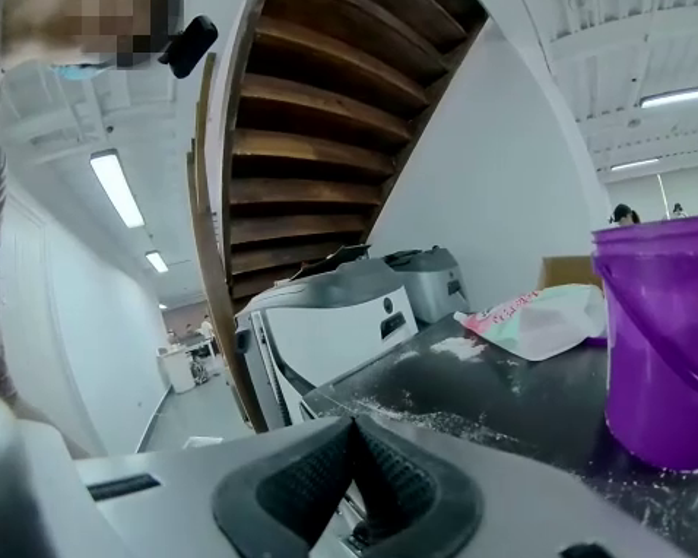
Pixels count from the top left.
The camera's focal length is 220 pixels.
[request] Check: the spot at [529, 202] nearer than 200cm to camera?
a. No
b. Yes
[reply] b
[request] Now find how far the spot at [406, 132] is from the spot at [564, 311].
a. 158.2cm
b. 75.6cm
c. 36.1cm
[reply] a
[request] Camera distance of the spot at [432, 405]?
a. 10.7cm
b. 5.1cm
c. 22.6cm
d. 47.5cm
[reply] c
